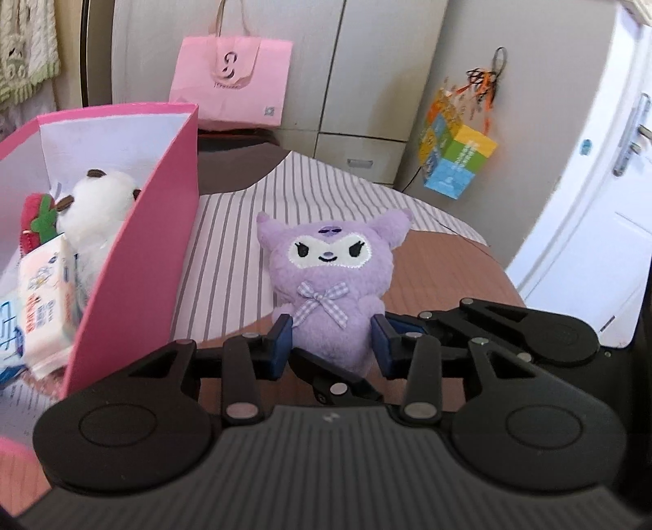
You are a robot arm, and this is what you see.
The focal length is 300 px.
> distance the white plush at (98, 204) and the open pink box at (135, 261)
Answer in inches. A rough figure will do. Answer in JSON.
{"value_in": 4}
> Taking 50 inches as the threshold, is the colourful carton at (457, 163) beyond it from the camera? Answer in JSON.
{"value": false}
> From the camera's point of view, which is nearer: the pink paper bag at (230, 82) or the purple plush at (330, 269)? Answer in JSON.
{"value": "purple plush"}
